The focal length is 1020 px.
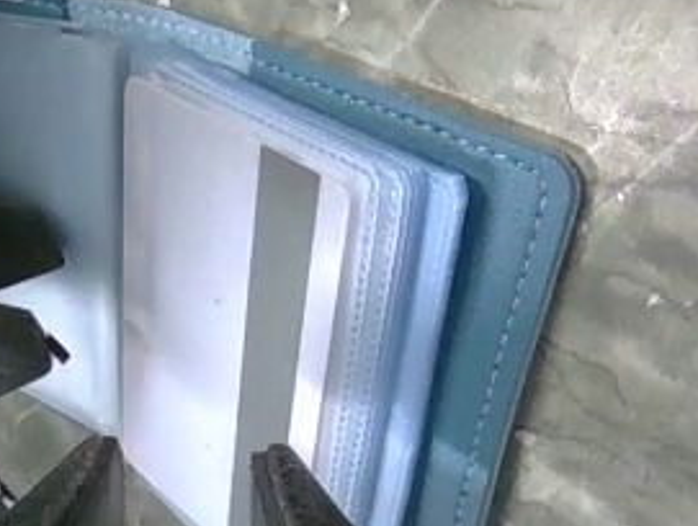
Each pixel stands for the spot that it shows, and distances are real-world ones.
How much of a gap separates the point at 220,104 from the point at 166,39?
25 millimetres

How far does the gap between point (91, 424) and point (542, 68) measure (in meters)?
0.14

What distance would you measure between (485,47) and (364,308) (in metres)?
0.04

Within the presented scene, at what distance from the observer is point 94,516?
0.380ft

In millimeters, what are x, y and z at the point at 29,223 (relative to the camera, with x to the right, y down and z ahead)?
(-64, -8, 199)

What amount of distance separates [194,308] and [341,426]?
36mm

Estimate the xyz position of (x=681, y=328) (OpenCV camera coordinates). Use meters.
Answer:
(0.041, 0.008, 0.131)

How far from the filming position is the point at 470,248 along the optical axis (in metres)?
0.14

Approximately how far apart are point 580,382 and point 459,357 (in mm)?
18

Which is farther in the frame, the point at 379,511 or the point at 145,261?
the point at 145,261

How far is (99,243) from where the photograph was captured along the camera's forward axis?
0.639ft

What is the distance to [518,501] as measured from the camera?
0.16 meters

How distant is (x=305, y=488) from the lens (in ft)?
0.39

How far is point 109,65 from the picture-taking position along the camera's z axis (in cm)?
17.9

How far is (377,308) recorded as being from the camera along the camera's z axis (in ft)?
0.49

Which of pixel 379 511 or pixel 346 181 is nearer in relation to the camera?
pixel 346 181

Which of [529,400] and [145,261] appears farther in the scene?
[145,261]

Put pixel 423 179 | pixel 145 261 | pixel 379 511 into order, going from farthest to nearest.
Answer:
pixel 145 261, pixel 379 511, pixel 423 179

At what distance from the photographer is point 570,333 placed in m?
0.14

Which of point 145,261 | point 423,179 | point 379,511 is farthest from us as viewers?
point 145,261

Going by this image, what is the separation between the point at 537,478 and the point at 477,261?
0.114 ft

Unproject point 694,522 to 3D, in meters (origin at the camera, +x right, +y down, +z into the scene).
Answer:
(0.045, 0.034, 0.138)

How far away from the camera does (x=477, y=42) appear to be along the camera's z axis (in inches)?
5.42
